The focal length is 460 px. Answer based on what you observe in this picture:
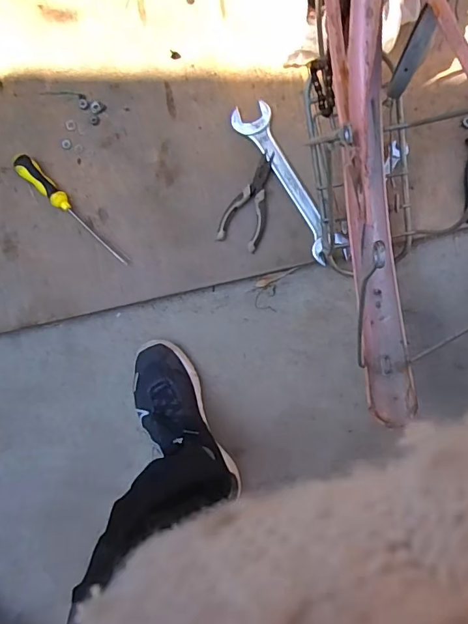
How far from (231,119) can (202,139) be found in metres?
0.06

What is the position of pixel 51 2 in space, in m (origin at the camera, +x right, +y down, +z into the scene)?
(-0.301, -0.513, 0.754)

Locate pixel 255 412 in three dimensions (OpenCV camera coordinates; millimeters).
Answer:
(33, 159, 721)

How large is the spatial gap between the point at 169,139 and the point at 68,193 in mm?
185

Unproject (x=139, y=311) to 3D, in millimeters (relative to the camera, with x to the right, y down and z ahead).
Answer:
(-154, -2, 747)

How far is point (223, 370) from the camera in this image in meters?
0.73

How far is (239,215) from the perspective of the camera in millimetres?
706

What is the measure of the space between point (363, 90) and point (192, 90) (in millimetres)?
484

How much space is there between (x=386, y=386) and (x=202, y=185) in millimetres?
409

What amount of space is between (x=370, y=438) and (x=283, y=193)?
15.93 inches

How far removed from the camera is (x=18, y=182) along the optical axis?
748 mm

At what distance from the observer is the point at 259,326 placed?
0.73m

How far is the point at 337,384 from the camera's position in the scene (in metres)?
0.73

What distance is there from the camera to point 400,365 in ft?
1.92

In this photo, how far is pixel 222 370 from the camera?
72.7 cm

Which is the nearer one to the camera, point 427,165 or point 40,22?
point 427,165

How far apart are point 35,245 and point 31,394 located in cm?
24.8

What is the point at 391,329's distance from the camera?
614mm

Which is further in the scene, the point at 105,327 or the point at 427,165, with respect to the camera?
the point at 105,327

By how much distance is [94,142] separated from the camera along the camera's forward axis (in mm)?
743
